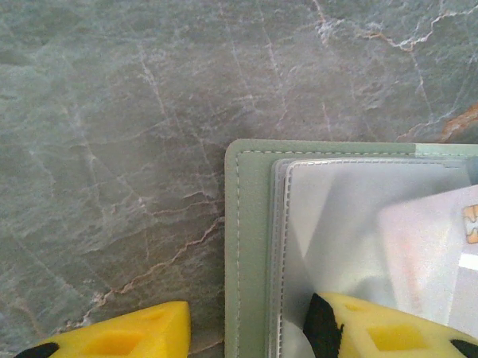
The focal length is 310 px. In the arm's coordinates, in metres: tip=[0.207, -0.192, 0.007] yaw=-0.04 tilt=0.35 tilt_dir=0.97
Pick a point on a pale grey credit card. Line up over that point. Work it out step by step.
Pale grey credit card: at (467, 246)
Where the gripper would land: (250, 305)
Gap right in the image ≈ 0.065 m
Gap up in the image ≈ 0.018 m
Image right, in the arm's axes = (cos(yaw), sin(yaw)) = (cos(-0.04), sin(-0.04)) = (0.999, -0.040)
Image up, in the arm's axes = (-sin(yaw), cos(yaw)) = (0.040, 0.999)
Move = gap right × image right + gap up × image up = 0.065 × (0.999, -0.040) + 0.018 × (0.040, 0.999) = (0.066, 0.015) m
New position = tip + move = (0.207, -0.192) + (0.066, 0.015) = (0.273, -0.177) m
Length of the move = √(0.066² + 0.015²) = 0.068 m
Lined up to begin with (within 0.02 m)? 0.068 ≥ 0.02, so no
